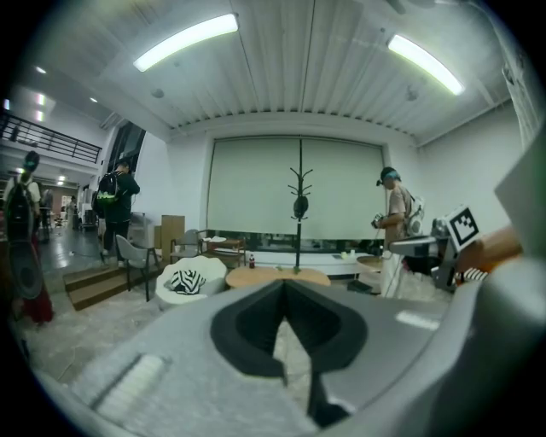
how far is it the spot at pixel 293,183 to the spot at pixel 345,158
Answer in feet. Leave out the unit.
3.7
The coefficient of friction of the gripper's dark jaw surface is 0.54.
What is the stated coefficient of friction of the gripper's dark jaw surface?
0.54
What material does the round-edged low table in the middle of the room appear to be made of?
It appears to be wood.
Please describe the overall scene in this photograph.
The photograph shows a fisheye view of an indoor space with white walls, a corrugated ceiling and bright strip lights. A pale armchair with a striped cushion, other seating and wooden tables stand near a wide window with its blinds lowered, and several people are standing at the sides. A dark gripper occupies the foreground.
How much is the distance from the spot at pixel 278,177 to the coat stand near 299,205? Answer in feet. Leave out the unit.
2.7
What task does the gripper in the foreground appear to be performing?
No specific task is evident; its jaws appear to hold nothing.
